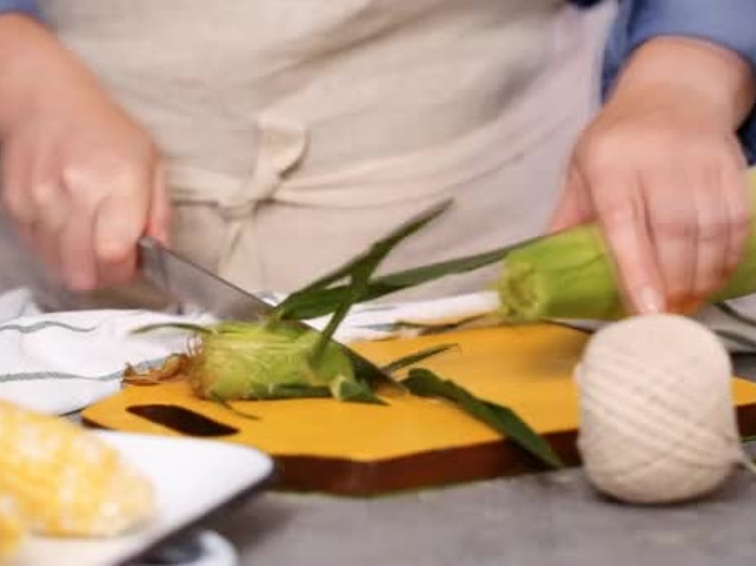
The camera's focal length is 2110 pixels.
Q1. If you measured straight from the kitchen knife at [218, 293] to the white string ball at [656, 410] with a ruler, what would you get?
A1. approx. 39.0 centimetres

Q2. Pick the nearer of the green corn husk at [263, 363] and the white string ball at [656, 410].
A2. the white string ball

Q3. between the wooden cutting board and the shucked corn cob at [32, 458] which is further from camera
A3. the wooden cutting board

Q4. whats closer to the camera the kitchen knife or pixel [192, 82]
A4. the kitchen knife

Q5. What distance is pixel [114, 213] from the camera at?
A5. approx. 136.5 centimetres

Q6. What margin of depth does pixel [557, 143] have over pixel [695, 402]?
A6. approx. 74.0 centimetres

